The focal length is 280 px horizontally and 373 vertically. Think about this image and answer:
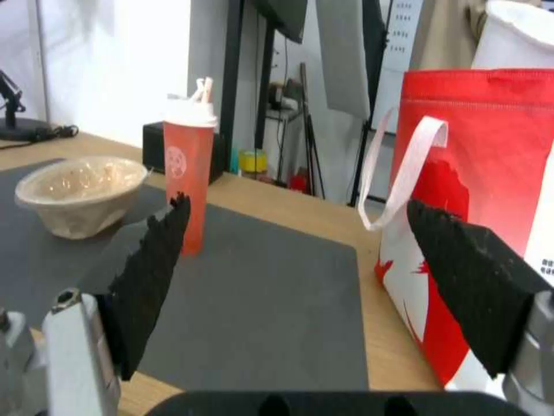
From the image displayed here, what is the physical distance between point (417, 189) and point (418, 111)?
6.9 centimetres

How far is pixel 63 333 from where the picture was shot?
2.50 inches

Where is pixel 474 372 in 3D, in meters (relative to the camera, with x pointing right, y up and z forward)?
(0.204, -0.128, 0.291)

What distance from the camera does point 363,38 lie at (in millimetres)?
1556

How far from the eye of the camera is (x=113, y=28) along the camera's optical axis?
2.910 feet

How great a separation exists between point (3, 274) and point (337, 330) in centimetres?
46.3

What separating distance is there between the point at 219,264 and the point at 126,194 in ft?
0.599

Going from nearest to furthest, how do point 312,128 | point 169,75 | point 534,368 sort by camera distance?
point 534,368
point 169,75
point 312,128

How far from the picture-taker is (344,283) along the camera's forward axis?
1.632ft

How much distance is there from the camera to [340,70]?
179.2cm

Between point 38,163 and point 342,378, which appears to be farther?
point 38,163

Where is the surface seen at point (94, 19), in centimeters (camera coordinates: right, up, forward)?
(-59.6, 45.9, 89.5)

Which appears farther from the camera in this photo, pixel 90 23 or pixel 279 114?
pixel 279 114

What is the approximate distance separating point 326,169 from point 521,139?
107.20 inches

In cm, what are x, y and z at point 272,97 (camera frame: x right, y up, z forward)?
(-5.1, 62.1, 208.7)

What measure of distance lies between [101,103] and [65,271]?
2.336 ft

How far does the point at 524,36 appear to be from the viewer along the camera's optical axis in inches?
12.19

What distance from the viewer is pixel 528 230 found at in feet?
0.861

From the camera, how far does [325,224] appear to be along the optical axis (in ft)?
2.282

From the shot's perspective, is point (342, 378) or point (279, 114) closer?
point (342, 378)

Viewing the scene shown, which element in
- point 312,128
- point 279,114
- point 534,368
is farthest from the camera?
point 312,128

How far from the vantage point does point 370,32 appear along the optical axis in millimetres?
1617

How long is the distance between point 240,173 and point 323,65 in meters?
1.138
